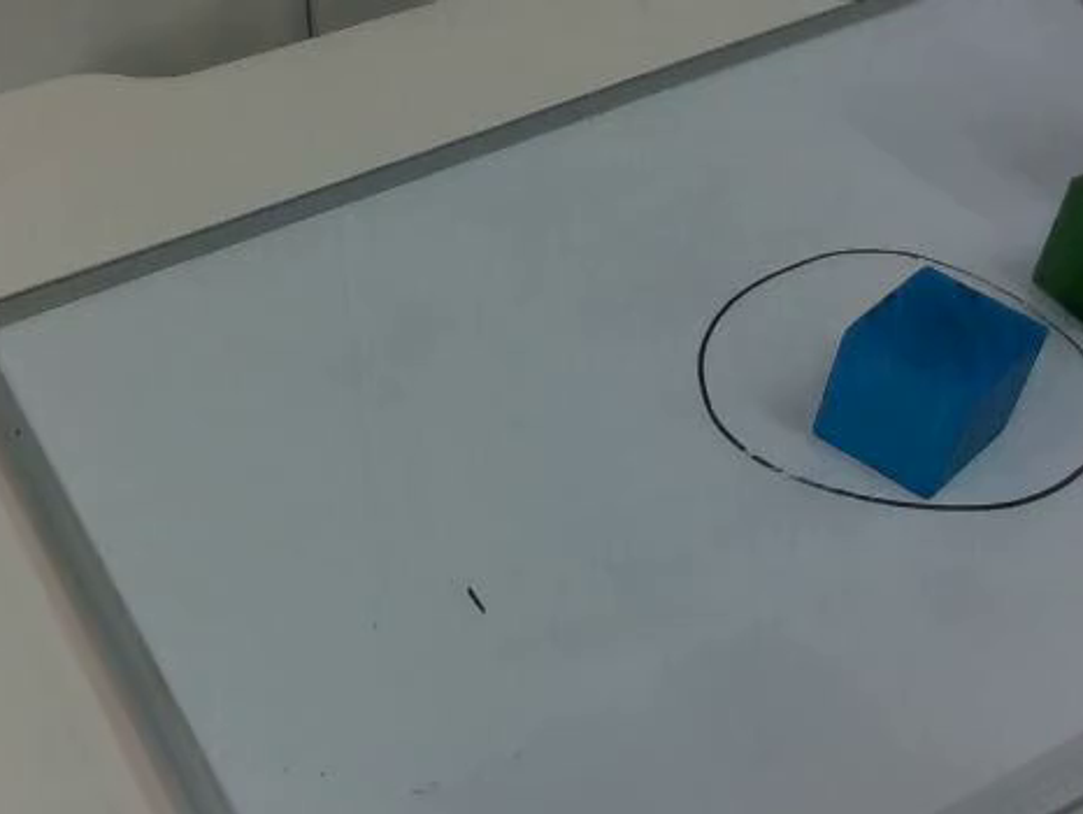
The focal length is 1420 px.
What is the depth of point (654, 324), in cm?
57.5
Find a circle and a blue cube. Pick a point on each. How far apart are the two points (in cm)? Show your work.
Circle: at (768, 347), depth ≈ 56.3 cm
Blue cube: at (933, 366), depth ≈ 47.7 cm
Offset in the image plane ≈ 3.7 cm
Depth offset = 56.3 − 47.7 = 8.6 cm
Straight-line distance = √(offset in the image plane² + depth offset²) = √(3.7² + 8.6²) = 9.4 cm
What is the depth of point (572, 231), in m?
0.617
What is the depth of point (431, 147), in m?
0.665
